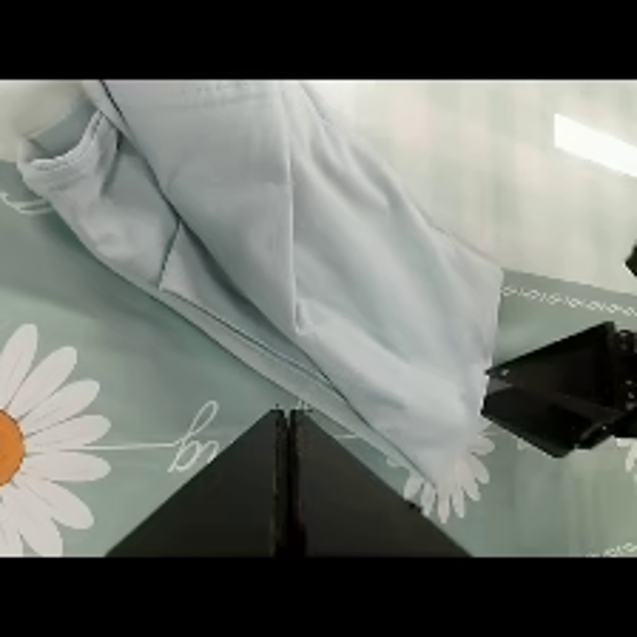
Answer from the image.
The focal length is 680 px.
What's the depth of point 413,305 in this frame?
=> Point 413,305 is at a depth of 19.6 inches.
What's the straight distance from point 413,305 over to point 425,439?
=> Point 425,439 lies at a distance from point 413,305 of about 3.9 inches.
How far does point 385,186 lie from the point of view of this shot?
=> Along the camera's viewing axis, point 385,186 is 19.4 inches out.
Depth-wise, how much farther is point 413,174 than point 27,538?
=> Seen from the camera, point 413,174 lies further off than point 27,538 by about 8.2 inches.
